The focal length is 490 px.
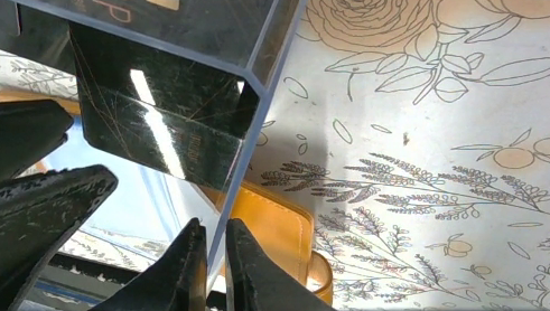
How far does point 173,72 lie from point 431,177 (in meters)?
0.107

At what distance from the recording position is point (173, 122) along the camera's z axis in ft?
0.470

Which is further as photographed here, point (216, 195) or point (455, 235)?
point (455, 235)

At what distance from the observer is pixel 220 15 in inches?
4.12

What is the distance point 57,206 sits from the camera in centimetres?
11.4

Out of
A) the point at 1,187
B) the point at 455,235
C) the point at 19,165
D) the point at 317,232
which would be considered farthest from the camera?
the point at 317,232

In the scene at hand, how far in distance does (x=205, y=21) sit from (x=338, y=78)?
65 mm

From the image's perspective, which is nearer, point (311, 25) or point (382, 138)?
point (311, 25)

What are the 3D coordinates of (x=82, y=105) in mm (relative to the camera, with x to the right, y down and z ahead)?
(-61, -16, 147)

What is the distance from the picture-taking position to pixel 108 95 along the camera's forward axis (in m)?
0.140

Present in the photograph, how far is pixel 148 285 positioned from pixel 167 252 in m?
0.022

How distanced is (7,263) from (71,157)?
0.382 ft

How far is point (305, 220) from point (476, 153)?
0.063 m

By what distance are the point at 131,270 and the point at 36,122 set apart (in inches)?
9.61

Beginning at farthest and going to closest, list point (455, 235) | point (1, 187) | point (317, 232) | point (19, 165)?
point (317, 232) > point (455, 235) > point (19, 165) > point (1, 187)

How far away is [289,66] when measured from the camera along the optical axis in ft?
0.527

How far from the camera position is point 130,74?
0.131m

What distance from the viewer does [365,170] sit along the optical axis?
19.1 centimetres

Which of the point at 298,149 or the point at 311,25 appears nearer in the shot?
the point at 311,25

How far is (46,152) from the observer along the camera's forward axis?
5.57 inches

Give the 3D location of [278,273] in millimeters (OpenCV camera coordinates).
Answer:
(0, 24, 98)

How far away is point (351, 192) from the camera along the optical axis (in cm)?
20.5

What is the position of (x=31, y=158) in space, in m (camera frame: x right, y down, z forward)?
(-0.073, 0.001, 0.138)
